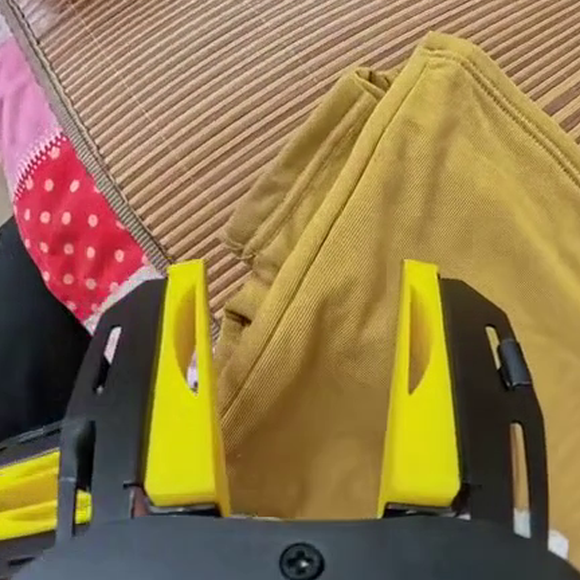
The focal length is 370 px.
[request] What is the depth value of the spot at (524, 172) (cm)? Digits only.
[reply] 15.7
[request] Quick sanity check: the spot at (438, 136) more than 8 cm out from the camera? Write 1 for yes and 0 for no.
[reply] 1
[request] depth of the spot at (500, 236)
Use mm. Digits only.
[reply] 158
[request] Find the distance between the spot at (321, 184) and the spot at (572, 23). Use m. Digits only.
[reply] 0.196
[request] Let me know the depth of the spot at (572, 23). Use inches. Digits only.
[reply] 5.9
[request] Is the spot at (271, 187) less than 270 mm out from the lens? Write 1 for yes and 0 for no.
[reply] 1
